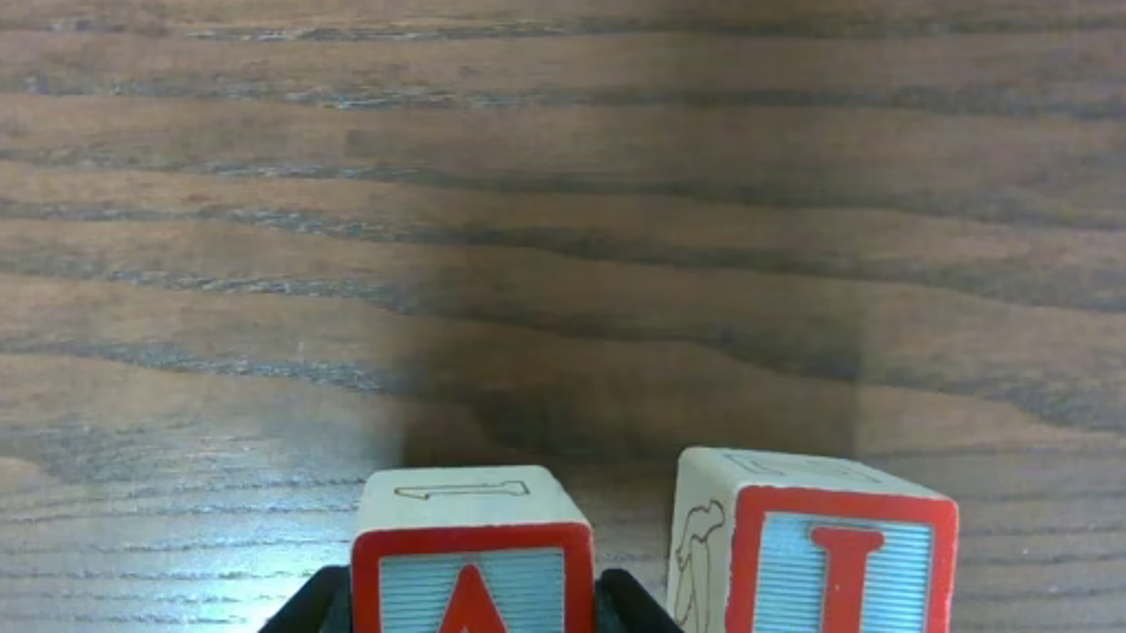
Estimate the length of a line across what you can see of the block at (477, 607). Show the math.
True size ≈ 2.8 cm
Opposite edges: (355, 607), (591, 607)
Size in pixels = 591 − 355 = 236 px
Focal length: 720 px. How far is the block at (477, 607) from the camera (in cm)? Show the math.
Depth = focal length × true size ÷ size in pixels = 720 × 2.8 ÷ 236 = 8.5 cm
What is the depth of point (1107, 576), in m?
0.12
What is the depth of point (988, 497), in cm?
12.3
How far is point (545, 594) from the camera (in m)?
0.09
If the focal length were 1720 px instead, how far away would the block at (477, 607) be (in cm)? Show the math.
Depth = focal length × true size ÷ size in pixels = 1720 × 2.8 ÷ 236 = 20.4 cm
